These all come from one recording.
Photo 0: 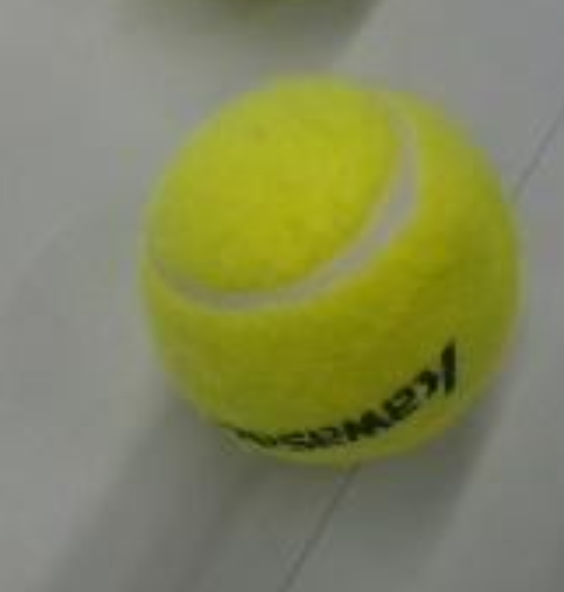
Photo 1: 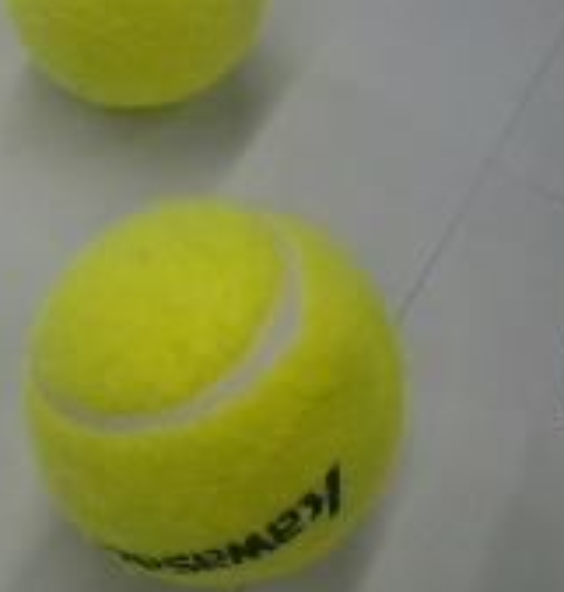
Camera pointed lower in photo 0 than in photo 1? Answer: Yes.
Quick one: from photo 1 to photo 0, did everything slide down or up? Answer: Up.
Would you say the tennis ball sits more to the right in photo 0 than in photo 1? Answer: Yes.
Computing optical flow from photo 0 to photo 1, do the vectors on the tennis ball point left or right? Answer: Left.
